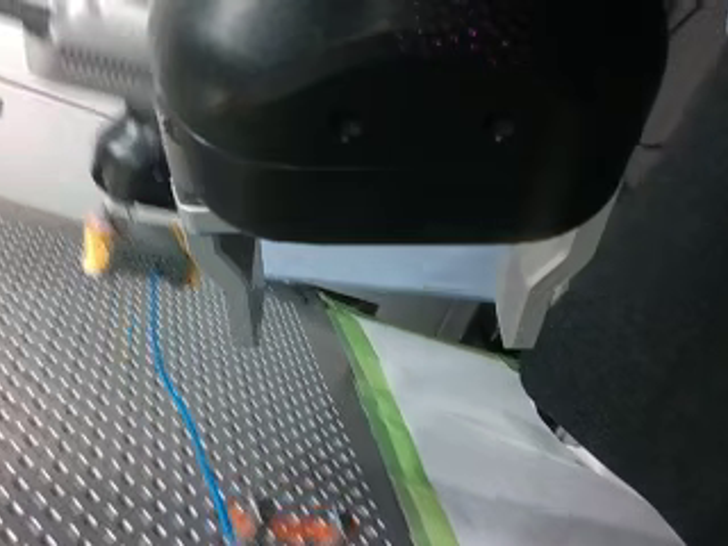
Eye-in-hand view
| the point at (x=53, y=162) z-depth | 1162 mm |
| far object the point at (x=435, y=390) vs the point at (x=538, y=513) | The point at (x=435, y=390) |
| depth order the point at (x=103, y=280) vs the point at (x=472, y=290) - farther | The point at (x=472, y=290) |
| the point at (x=169, y=331) distance from lens | 626 mm |
| distance from camera to the point at (x=305, y=262) | 856 mm |
| point-to-point distance the point at (x=53, y=162)–the point at (x=435, y=390) | 788 mm |
